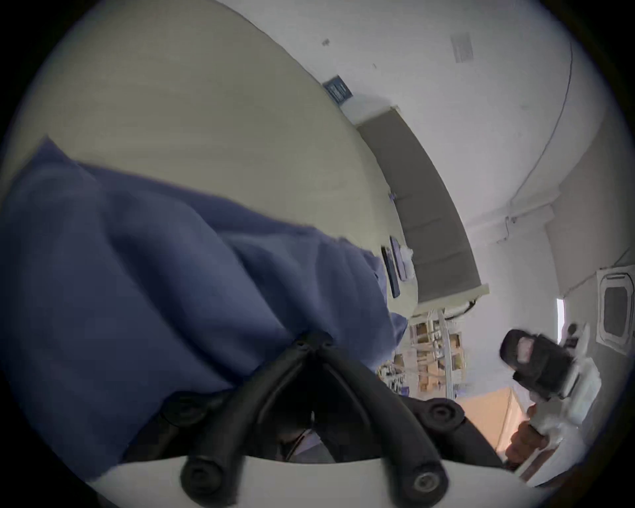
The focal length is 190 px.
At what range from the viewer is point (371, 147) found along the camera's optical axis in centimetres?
91.6

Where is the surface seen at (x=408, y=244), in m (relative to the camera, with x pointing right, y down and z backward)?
(0.395, -0.043, -0.753)

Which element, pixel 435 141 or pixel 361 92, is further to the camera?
pixel 435 141

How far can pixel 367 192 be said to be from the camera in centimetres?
45.3

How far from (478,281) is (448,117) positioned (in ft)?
4.274

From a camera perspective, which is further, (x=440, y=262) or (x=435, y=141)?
(x=435, y=141)

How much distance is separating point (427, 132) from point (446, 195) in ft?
2.987

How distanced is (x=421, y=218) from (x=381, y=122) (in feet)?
2.210

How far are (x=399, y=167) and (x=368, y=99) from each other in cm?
54.8

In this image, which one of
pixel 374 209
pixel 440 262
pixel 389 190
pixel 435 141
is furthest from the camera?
pixel 435 141

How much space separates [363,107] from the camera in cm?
94.5

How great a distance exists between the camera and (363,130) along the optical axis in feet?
3.173

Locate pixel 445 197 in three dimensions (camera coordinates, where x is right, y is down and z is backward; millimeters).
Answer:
(572, -257, -693)

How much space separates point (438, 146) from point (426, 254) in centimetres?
128.0

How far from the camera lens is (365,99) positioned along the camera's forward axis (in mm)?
881

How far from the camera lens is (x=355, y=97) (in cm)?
86.7

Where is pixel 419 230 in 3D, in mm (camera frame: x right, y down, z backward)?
(443, -106, -736)

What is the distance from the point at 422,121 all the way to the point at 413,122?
8.1 centimetres

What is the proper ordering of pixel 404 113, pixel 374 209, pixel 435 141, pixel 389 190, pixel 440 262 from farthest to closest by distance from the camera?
pixel 435 141, pixel 404 113, pixel 389 190, pixel 440 262, pixel 374 209

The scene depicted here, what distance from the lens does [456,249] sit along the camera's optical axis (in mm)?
647

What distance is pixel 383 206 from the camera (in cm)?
55.9

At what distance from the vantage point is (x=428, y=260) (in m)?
0.705
